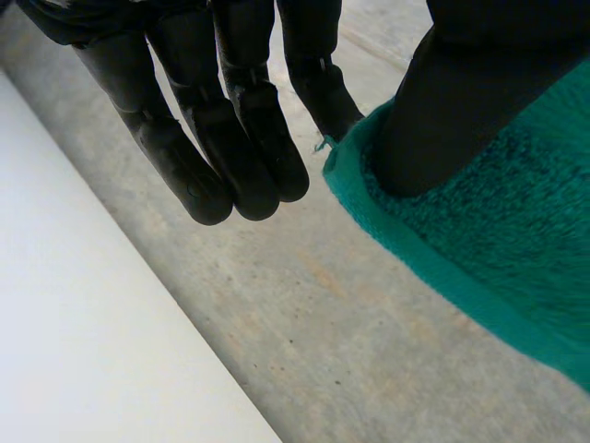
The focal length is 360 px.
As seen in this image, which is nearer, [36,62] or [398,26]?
[398,26]

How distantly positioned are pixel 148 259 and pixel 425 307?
0.487 metres

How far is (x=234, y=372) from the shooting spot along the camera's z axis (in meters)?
0.581

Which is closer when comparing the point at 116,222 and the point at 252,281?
the point at 252,281

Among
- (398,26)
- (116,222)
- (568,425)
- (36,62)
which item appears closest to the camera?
(568,425)

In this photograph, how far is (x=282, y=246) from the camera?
592 mm

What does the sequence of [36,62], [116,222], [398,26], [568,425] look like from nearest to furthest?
[568,425] → [398,26] → [116,222] → [36,62]

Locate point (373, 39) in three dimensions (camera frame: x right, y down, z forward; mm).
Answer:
(128, -305, 592)

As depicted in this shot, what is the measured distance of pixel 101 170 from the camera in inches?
28.94

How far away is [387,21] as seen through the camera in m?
0.588

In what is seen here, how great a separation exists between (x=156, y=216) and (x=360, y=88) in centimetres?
43.4

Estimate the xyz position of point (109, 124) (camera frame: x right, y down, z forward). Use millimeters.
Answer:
(-386, -208, 744)

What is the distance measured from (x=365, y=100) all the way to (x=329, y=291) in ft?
1.020

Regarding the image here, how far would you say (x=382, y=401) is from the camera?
505 mm

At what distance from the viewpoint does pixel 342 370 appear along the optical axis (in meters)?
0.529

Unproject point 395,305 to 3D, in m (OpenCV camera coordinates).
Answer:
(0.144, 0.117, 0.520)

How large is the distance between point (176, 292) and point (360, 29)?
55.2cm

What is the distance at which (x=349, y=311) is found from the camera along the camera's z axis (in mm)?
539

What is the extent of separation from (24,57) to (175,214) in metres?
0.589

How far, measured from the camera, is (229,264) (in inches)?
24.34

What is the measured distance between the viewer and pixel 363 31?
0.599m

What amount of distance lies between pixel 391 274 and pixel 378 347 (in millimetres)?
106
